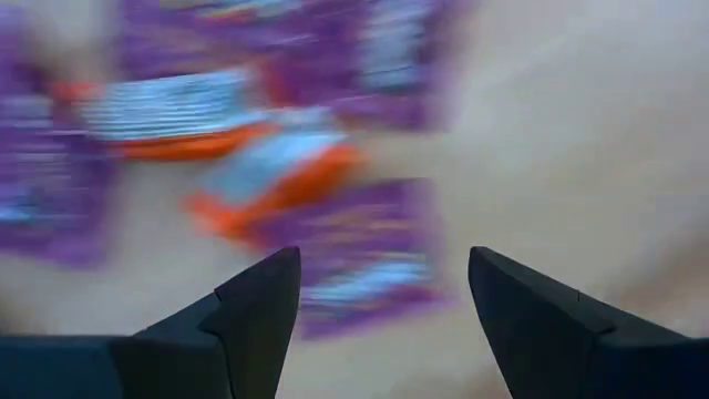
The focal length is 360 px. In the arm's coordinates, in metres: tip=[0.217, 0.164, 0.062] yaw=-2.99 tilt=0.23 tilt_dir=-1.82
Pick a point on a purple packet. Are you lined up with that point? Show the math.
Purple packet: pixel (361, 255)
Going straight down, the gripper lands at: (363, 219)
Error right in the picture ≈ -0.001 m
Error up in the picture ≈ -0.019 m
Picture right, in the arm's axes = (cos(yaw), sin(yaw)) = (cos(-2.99), sin(-2.99)) = (-0.989, -0.151)
Picture up, in the arm's axes = (-sin(yaw), cos(yaw)) = (0.151, -0.989)
Move = error right × picture right + error up × picture up = -0.001 × (-0.989, -0.151) + (-0.019) × (0.151, -0.989) = (-0.002, 0.019) m
New position = tip + move = (0.217, 0.164) + (-0.002, 0.019) = (0.215, 0.183) m
Length of the move = √((-0.002)² + 0.019²) = 0.019 m
Lined up (within 0.02 m)? 0.019 < 0.02, so yes
